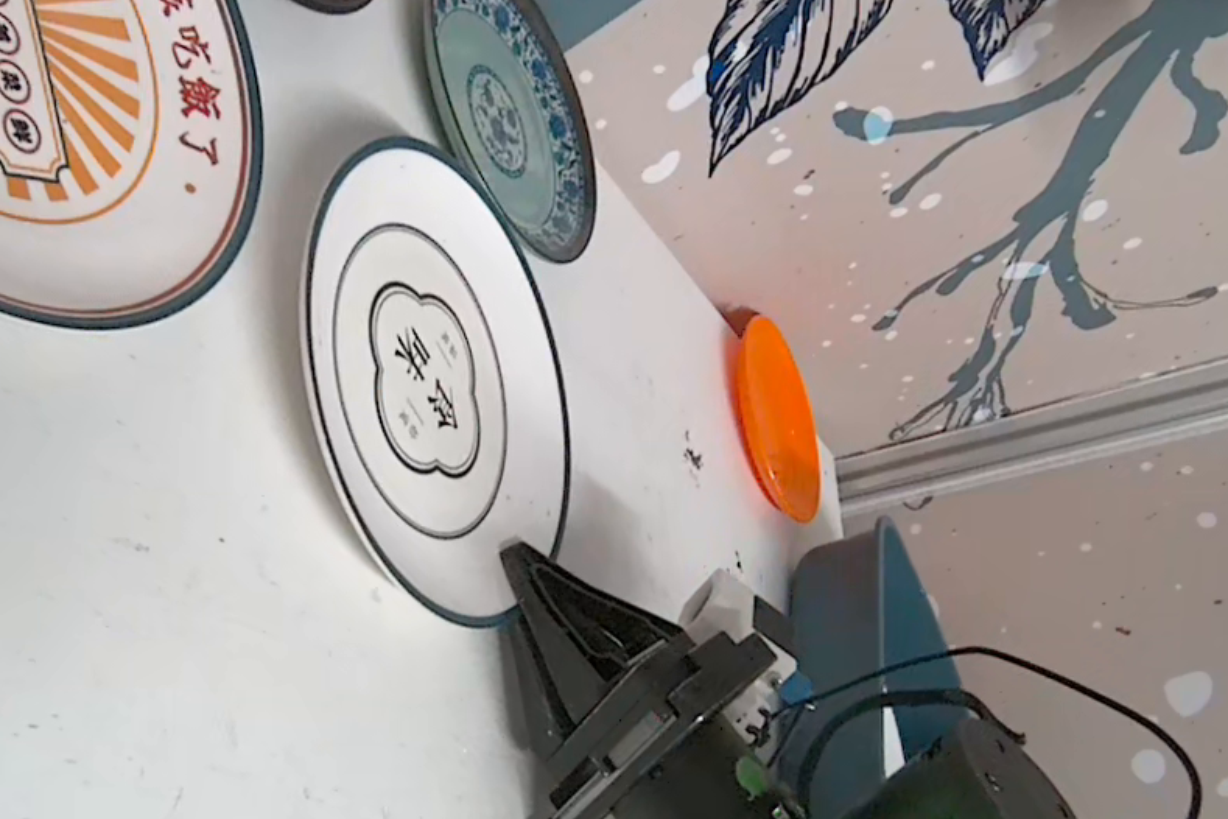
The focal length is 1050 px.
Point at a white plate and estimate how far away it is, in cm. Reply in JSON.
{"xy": [436, 386], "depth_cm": 42.8}
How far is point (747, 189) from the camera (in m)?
0.699
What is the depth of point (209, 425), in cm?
32.6
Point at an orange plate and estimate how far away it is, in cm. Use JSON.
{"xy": [768, 386], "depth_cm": 81.5}
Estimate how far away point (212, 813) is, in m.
0.295
